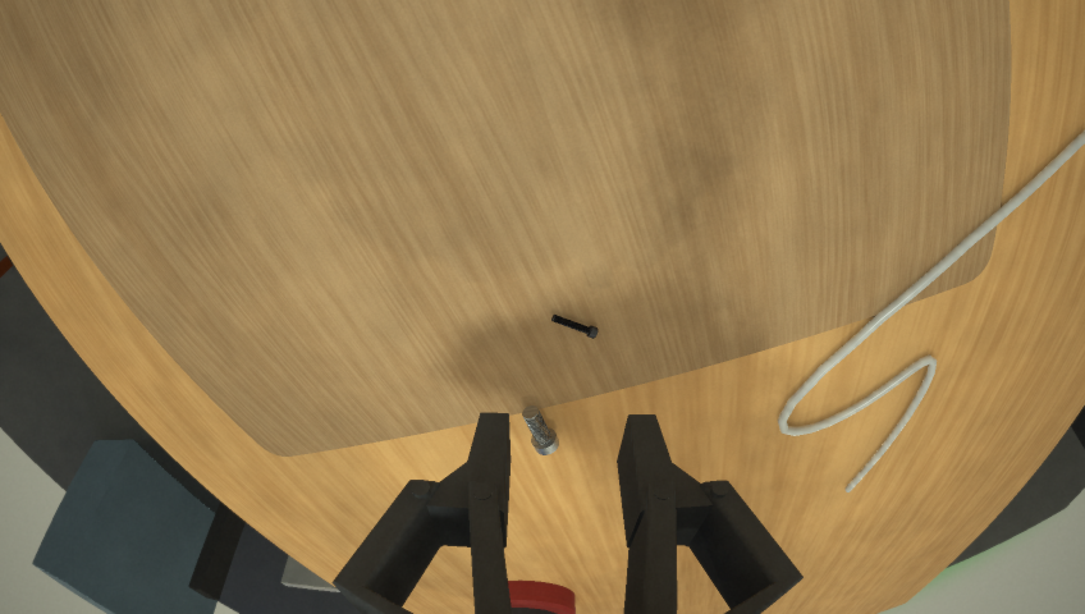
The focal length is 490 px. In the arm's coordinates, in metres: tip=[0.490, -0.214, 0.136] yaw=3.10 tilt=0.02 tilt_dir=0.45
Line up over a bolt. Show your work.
Bolt: pixel (577, 326)
Going straight down, the gripper lands at: (564, 314)
Gap right in the image: about 0.005 m
Gap up in the image: about -0.003 m
Image right, in the arm's axes = (cos(yaw), sin(yaw)) = (cos(3.10), sin(3.10)) = (-0.999, 0.042)
Image up, in the arm's axes = (-sin(yaw), cos(yaw)) = (-0.042, -0.999)
Move = gap right * image right + gap up * image up = 0.005 * (-0.999, 0.042) + (-0.003) * (-0.042, -0.999) = (-0.005, 0.003) m
Goal = tip + move = (0.490, -0.214) + (-0.005, 0.003) = (0.485, -0.211) m
Distance to move = sqrt((-0.005)^2 + 0.003^2) = 0.006 m
Already lined up (within 0.02 m)? 0.006 < 0.02, so yes
